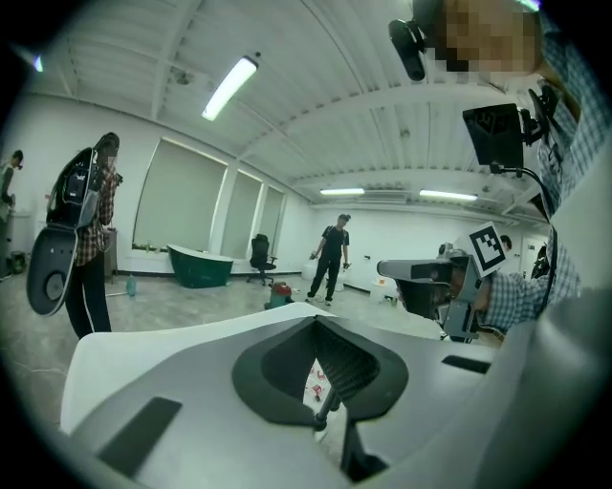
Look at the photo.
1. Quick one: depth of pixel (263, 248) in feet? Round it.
Around 12 ft
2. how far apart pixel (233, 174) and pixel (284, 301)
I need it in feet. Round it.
Around 10 ft
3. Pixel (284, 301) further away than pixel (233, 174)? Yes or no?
No
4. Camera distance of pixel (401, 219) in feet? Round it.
Around 12 ft
